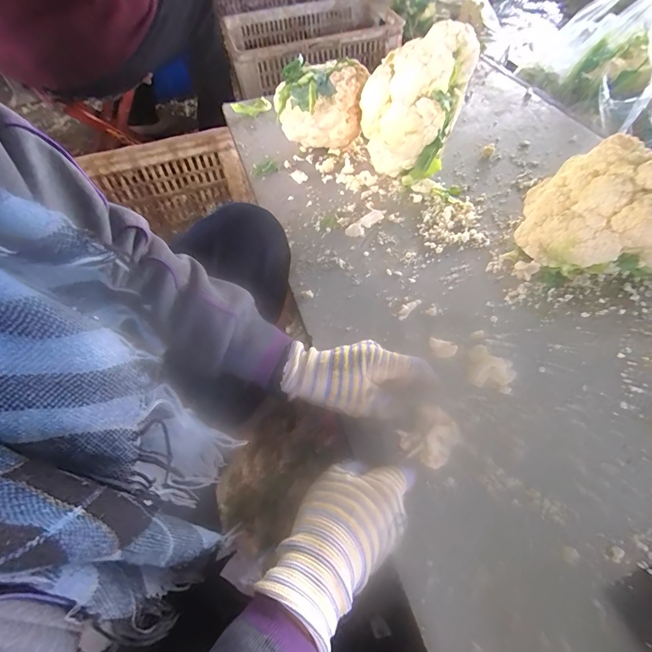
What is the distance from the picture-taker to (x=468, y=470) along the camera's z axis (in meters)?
0.318

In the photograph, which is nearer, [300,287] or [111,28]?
[300,287]

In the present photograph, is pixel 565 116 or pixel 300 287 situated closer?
pixel 300 287

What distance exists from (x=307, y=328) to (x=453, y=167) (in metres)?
0.382

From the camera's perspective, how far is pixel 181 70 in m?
1.427

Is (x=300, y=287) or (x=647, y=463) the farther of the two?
(x=300, y=287)

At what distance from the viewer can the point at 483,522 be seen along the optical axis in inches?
11.71

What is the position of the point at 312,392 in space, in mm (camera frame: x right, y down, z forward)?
(-11, 57, 313)

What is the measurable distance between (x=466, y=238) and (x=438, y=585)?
1.291 ft

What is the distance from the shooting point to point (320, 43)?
3.444 feet

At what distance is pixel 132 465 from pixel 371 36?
51.53 inches

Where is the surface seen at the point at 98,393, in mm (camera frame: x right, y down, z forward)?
(-92, 27, 148)

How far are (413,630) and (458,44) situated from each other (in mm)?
636

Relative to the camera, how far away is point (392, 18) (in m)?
1.114

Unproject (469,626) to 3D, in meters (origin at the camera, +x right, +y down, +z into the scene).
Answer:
(0.102, 0.213, 0.259)

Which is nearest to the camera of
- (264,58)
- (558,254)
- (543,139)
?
(558,254)

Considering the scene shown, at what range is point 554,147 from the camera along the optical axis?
61.2 centimetres

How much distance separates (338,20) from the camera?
129.1 cm

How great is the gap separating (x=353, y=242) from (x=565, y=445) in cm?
33.1

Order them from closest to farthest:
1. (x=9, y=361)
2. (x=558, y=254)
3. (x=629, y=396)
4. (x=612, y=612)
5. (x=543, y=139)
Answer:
(x=9, y=361), (x=612, y=612), (x=629, y=396), (x=558, y=254), (x=543, y=139)

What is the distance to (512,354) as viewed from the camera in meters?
0.386

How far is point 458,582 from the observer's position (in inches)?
10.80

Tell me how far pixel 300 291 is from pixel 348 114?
30.1 cm
